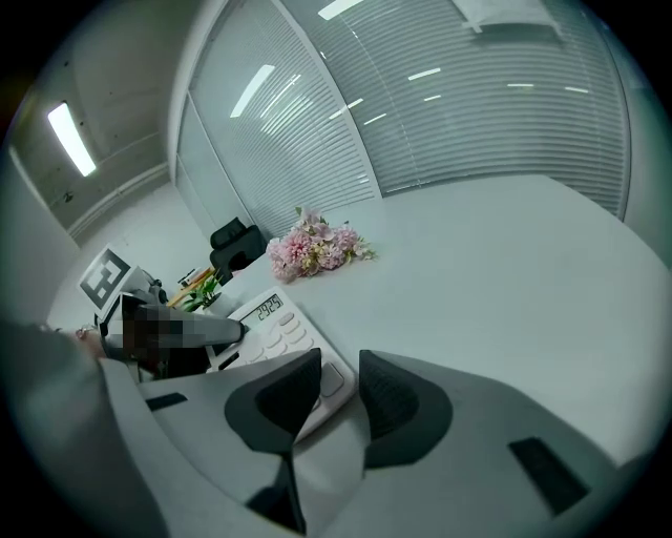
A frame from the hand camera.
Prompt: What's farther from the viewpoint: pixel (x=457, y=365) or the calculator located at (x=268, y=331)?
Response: the calculator located at (x=268, y=331)

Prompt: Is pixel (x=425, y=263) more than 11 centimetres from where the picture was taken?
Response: yes

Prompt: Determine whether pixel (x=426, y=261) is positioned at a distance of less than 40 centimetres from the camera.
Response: yes

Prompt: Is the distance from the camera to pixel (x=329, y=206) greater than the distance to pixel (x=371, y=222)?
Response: yes

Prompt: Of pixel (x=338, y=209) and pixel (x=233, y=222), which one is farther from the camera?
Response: pixel (x=233, y=222)

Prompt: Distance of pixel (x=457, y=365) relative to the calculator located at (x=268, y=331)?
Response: approximately 16.7 centimetres

